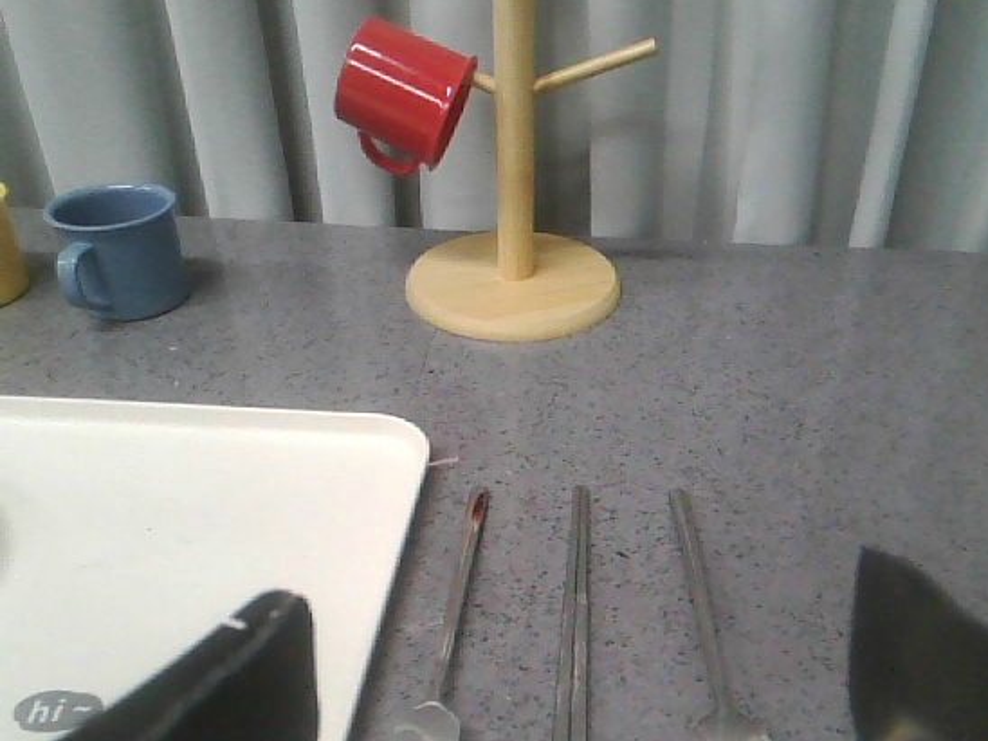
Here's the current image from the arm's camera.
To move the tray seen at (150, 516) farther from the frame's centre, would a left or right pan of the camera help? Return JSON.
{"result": "right"}
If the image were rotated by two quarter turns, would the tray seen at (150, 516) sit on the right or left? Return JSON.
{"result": "right"}
